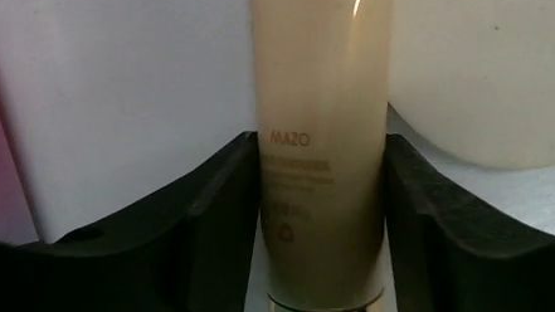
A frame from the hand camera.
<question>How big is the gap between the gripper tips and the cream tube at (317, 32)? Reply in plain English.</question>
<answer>The distance separating the cream tube at (317, 32) from the fingertips is 3.9 cm.</answer>
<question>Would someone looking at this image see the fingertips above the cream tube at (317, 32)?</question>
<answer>No.</answer>
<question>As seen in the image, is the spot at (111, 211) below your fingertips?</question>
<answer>Yes.</answer>
